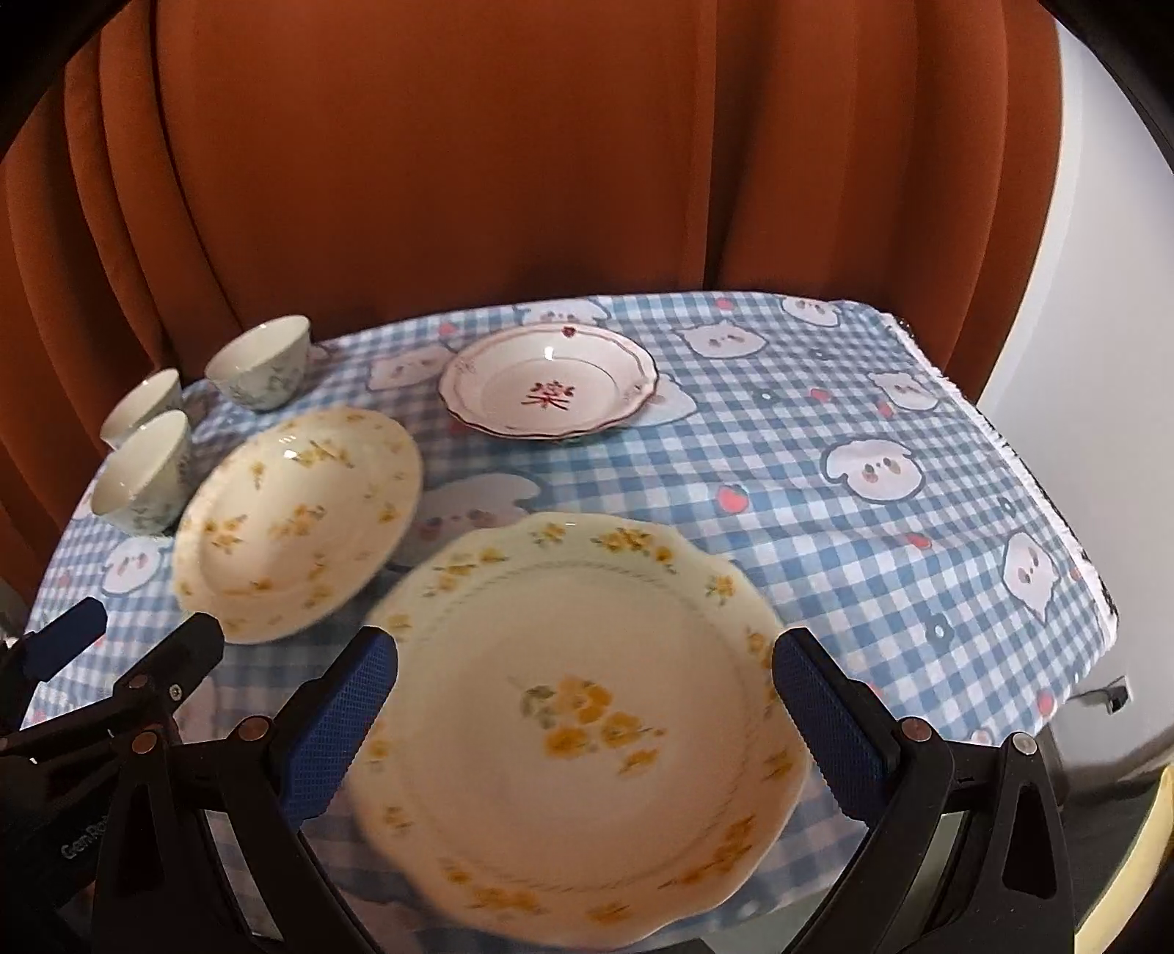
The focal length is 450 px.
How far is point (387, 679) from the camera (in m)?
0.10
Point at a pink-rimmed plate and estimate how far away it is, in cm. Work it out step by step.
Position in the image: (532, 382)
Edges: (439, 381), (656, 381)
Apparent size = 656 - 439 = 217 px
Actual size ≈ 17.7 cm
Depth = focal length × actual size / apparent size = 450 × 17.7 / 217 = 36.7 cm
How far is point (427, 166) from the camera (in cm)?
36.1
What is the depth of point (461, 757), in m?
0.19
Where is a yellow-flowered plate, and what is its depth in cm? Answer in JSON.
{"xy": [580, 759], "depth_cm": 18.9}
